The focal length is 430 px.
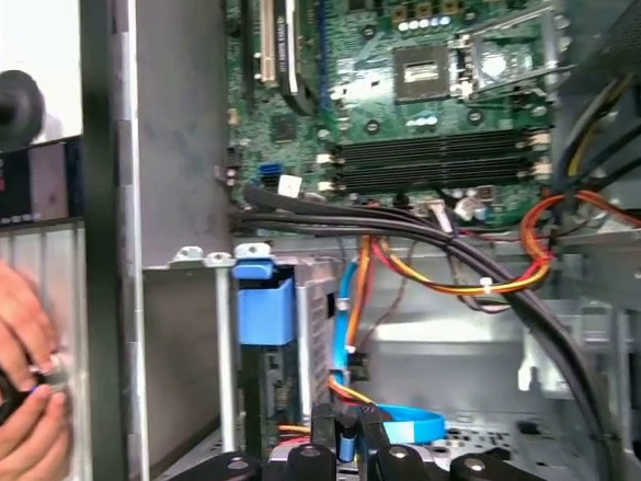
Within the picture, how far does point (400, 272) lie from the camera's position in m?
0.262

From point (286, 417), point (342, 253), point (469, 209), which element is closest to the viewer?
point (286, 417)

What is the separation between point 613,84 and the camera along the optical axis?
28.6cm

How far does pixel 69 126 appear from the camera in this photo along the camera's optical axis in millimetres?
421

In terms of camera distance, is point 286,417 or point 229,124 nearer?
point 286,417

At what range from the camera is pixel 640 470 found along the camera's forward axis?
0.609 feet

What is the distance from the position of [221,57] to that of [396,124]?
0.515ft

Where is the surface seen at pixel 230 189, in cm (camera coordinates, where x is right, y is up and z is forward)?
(-7.5, 4.3, 36.1)

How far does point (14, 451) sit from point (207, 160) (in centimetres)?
31.4

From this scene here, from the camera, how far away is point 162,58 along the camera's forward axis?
0.920 feet

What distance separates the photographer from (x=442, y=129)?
32.1 centimetres

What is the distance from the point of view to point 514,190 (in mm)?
309

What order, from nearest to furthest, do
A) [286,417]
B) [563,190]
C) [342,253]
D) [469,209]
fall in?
[286,417] < [563,190] < [469,209] < [342,253]

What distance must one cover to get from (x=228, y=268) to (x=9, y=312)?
300mm

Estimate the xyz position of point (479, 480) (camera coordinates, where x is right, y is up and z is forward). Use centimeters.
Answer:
(3.7, -5.6, 9.8)

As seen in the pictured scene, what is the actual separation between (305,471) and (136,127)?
7.12 inches

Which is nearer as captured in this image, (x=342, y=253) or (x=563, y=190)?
(x=563, y=190)

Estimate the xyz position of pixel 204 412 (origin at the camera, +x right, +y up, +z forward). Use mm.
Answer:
(-81, -120, 298)

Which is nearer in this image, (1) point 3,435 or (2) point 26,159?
(1) point 3,435

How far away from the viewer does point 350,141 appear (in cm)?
33.8

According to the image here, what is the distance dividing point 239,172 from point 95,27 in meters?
0.159

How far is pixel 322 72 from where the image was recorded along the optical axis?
13.27 inches

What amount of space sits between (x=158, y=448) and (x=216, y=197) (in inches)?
7.18
